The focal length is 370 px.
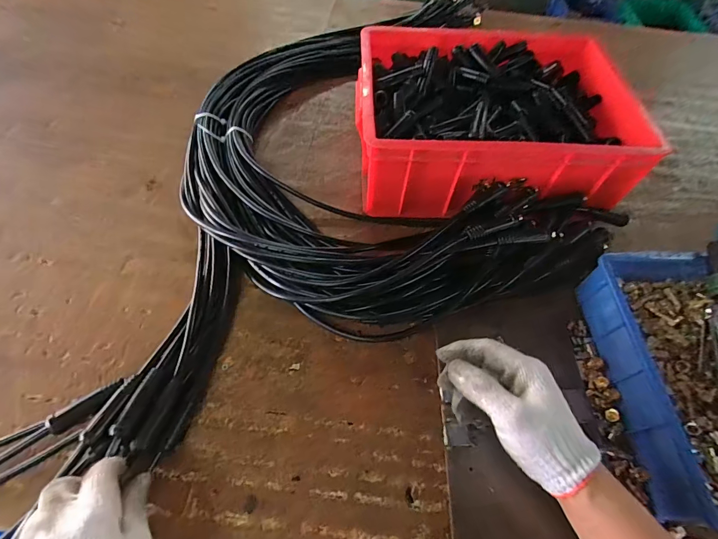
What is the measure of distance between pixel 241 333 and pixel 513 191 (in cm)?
41.7

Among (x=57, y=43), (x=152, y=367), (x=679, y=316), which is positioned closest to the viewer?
(x=152, y=367)

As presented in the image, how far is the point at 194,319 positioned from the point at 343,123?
45.1 centimetres

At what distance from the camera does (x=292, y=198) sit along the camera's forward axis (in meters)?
0.591

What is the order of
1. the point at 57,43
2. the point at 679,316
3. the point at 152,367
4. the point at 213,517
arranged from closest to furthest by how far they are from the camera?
the point at 213,517 → the point at 152,367 → the point at 679,316 → the point at 57,43

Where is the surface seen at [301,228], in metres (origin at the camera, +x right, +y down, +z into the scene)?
(-0.085, -0.060, 0.551)

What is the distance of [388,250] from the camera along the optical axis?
20.31 inches

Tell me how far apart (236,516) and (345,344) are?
0.211 metres

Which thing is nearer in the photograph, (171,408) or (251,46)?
(171,408)

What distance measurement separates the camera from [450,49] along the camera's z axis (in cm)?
61.5

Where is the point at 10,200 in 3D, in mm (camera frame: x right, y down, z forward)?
(-528, -104, 564)

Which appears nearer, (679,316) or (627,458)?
(627,458)

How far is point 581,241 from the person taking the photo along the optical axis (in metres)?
0.544

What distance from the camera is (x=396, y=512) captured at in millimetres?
385

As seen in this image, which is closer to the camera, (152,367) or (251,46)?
(152,367)

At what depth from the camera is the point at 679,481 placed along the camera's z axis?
13.82 inches

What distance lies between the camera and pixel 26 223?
54.4 cm

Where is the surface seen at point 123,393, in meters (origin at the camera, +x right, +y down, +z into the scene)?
(-0.248, 0.131, 0.393)

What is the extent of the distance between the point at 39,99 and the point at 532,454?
955 millimetres

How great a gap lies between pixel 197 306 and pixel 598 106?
684 millimetres

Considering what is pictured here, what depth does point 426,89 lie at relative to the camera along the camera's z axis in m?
0.568

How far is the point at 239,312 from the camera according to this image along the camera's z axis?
0.493 m

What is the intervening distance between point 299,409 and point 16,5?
113.5 cm
